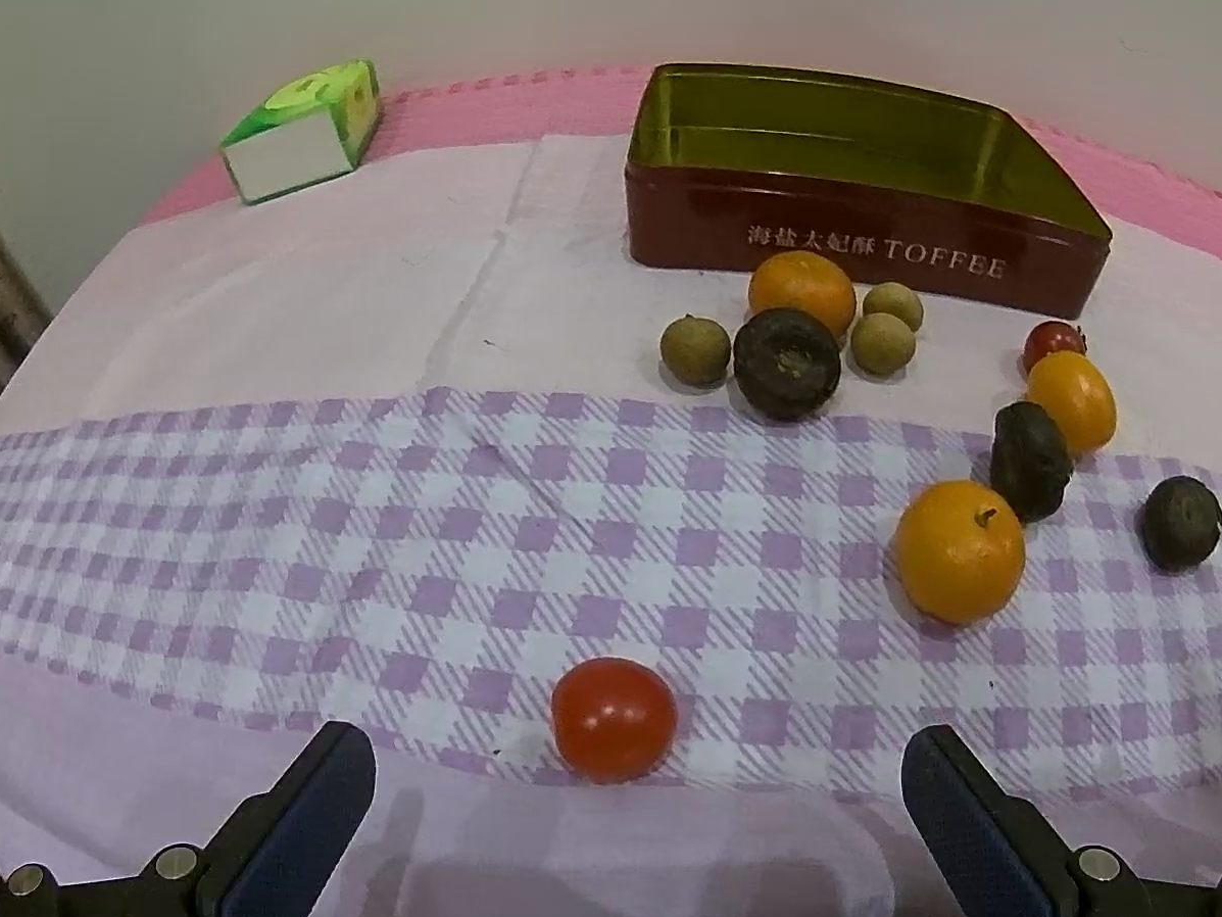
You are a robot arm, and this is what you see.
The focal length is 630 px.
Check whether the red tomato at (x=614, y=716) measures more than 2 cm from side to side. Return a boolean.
True
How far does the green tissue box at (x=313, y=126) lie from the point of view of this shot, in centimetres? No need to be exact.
The range from the camera to the green tissue box at (x=313, y=126) is 33 cm.
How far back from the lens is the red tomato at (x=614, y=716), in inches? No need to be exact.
The range from the camera to the red tomato at (x=614, y=716) is 6 in.
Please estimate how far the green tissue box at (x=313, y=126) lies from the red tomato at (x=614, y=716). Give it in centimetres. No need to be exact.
The straight-line distance between the green tissue box at (x=313, y=126) and the red tomato at (x=614, y=716) is 44 cm.
